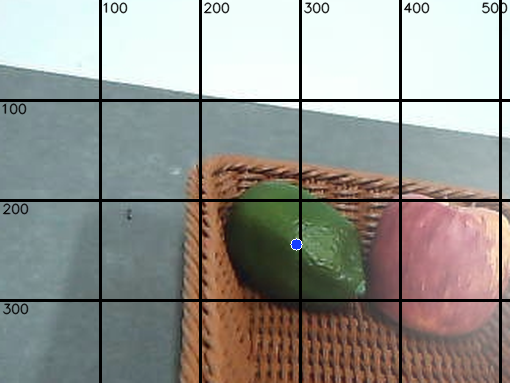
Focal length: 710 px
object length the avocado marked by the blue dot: 8 cm.
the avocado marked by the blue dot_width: 6 cm.
